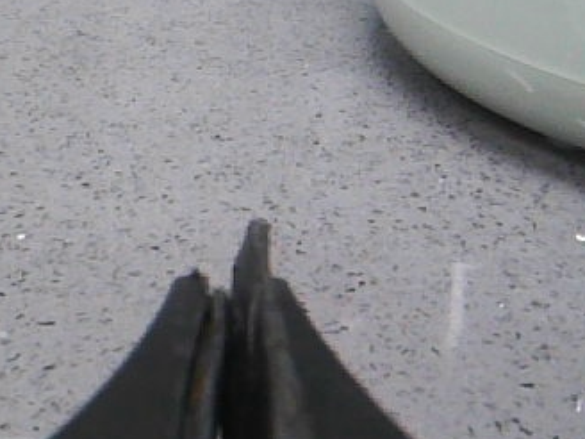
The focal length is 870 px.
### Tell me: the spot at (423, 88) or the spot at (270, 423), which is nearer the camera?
Measured from the camera, the closer of the spot at (423, 88) and the spot at (270, 423) is the spot at (270, 423).

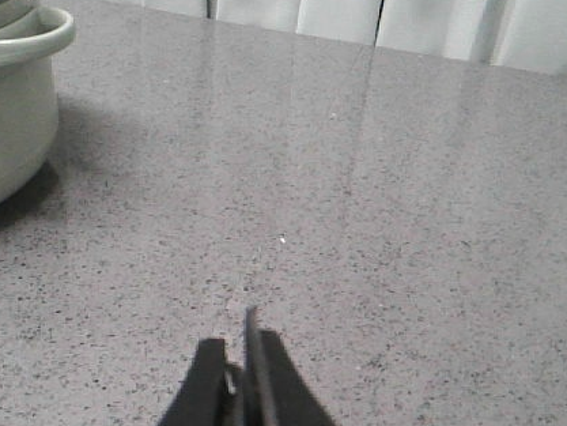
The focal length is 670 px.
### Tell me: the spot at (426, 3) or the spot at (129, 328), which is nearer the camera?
Measured from the camera, the closer of the spot at (426, 3) and the spot at (129, 328) is the spot at (129, 328).

